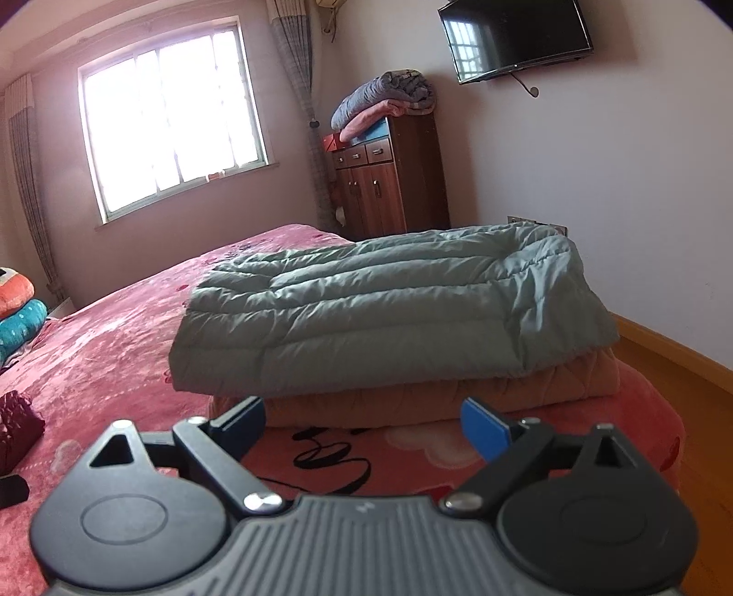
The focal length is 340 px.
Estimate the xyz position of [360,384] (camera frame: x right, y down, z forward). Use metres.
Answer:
(-0.005, 0.048, 0.264)

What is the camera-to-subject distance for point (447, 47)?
1170mm

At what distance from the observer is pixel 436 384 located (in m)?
0.280

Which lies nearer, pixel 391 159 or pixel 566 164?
pixel 566 164

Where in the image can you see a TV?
(512, 36)

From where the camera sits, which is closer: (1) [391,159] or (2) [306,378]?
(2) [306,378]

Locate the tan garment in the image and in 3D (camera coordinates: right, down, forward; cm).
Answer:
(435, 394), at (5.7, 5.9, 27.8)

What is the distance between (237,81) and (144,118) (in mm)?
743

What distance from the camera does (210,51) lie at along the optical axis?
69.08 inches

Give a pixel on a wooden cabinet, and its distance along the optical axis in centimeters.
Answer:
(390, 183), 165.7 centimeters

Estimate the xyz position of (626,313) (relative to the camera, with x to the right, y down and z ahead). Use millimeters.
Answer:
(929, -34, 970)

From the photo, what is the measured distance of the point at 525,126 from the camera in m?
1.058

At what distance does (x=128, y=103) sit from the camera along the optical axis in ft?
5.382

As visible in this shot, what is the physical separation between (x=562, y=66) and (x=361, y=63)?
4.933 feet

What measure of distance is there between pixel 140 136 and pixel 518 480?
2.760 meters

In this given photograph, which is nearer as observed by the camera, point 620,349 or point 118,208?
point 620,349

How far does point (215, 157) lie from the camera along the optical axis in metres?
2.117

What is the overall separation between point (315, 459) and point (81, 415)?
0.445m

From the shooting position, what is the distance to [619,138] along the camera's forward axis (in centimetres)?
74.1

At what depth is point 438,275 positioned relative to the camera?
295 mm

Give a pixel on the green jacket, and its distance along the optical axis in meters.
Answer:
(376,307), 0.272 meters
